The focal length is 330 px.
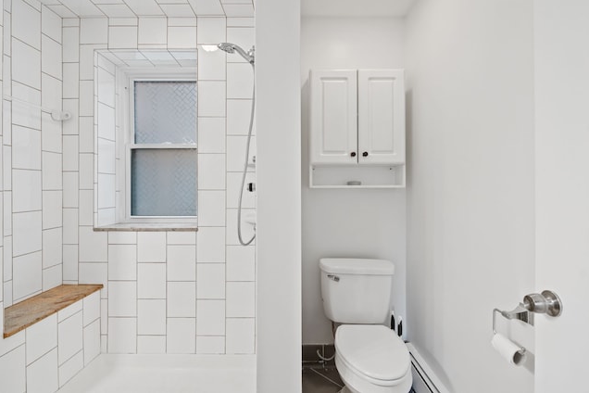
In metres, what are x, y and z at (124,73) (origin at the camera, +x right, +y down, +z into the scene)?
(-1.25, -0.90, 2.41)

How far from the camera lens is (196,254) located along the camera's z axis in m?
2.17

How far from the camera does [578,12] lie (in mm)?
633

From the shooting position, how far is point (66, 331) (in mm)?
1877

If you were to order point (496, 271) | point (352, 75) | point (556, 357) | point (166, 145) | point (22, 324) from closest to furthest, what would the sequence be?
point (556, 357), point (496, 271), point (22, 324), point (352, 75), point (166, 145)

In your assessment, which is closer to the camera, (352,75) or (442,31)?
(442,31)

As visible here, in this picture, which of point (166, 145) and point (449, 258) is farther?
point (166, 145)

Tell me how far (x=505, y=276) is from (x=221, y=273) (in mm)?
1593

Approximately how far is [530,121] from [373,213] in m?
1.26

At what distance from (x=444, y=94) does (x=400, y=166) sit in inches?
22.4

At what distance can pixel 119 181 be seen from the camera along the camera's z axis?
2.39 metres

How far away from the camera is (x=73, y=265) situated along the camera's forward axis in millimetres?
2180

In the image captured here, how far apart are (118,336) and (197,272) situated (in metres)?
0.68

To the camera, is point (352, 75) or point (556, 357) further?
point (352, 75)

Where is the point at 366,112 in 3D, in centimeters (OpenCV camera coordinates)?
(45, -52, 205)

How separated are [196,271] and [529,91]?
197 cm

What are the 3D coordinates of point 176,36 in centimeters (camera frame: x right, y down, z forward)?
(-77, -104, 214)

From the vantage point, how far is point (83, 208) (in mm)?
2172

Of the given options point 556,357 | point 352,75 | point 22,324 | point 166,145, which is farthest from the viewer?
point 166,145

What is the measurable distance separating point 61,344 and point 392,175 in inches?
88.1

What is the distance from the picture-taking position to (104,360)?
2170mm

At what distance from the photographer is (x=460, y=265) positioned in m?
1.53

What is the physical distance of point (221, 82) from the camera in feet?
7.04
